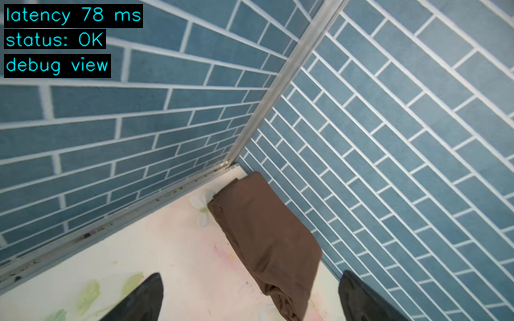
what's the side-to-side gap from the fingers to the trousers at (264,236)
3.8 cm right
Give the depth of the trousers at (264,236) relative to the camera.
47.7 cm
